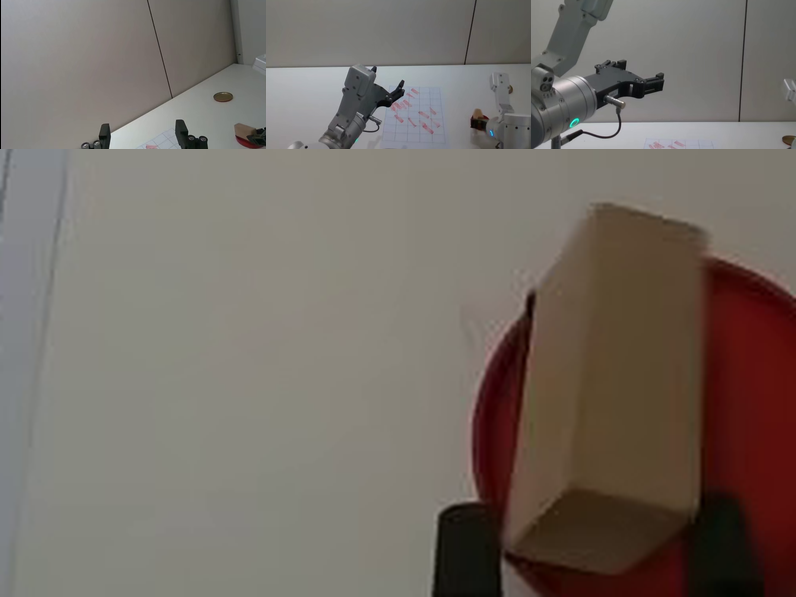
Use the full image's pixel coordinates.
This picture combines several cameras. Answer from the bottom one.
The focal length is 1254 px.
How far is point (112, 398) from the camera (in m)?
0.217
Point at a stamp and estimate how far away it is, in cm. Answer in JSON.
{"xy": [604, 388], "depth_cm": 16.6}
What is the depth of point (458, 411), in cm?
21.2
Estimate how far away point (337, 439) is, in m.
0.212
